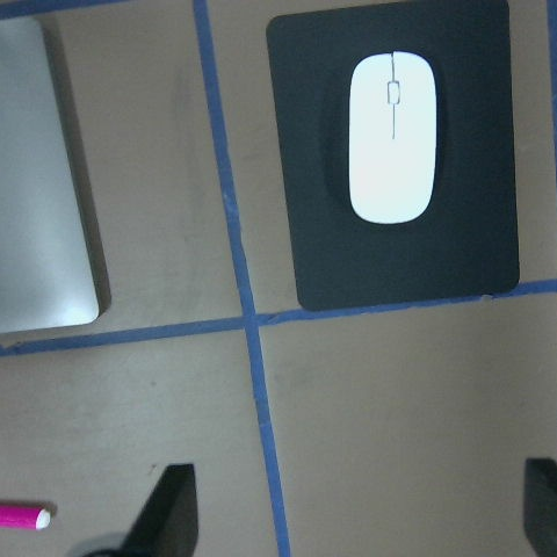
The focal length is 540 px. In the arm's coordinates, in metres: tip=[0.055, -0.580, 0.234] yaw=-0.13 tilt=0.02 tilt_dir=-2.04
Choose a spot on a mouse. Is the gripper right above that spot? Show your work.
Mouse: pixel (392, 103)
Going straight down, the gripper lands at: (335, 313)
Gap right in the picture ~ 0.039 m
Gap up in the picture ~ 0.145 m
Picture right, in the arm's axes = (cos(yaw), sin(yaw)) = (cos(-0.13), sin(-0.13)) = (0.992, -0.130)
Picture up, in the arm's axes = (-sin(yaw), cos(yaw)) = (0.130, 0.992)
Move = gap right * picture right + gap up * picture up = 0.039 * (0.992, -0.130) + 0.145 * (0.130, 0.992) = (0.058, 0.139) m
New position = tip + move = (0.055, -0.580) + (0.058, 0.139) = (0.113, -0.441) m
Distance to move = sqrt(0.058**2 + 0.139**2) = 0.151 m
Lined up (within 0.02 m)? 0.151 >= 0.02, so no
